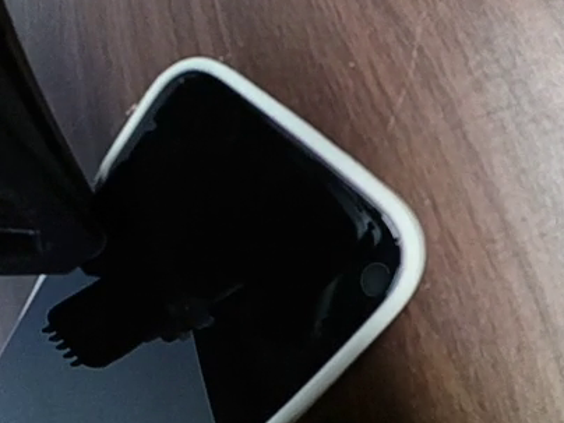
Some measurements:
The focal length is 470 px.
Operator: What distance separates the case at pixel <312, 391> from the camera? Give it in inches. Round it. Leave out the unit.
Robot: 4
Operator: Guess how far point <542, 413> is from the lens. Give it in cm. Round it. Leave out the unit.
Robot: 8
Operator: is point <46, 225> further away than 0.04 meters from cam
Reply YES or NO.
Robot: YES
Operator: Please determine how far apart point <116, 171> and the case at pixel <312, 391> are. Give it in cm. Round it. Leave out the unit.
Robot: 7
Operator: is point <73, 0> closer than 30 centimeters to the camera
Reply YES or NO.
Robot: YES
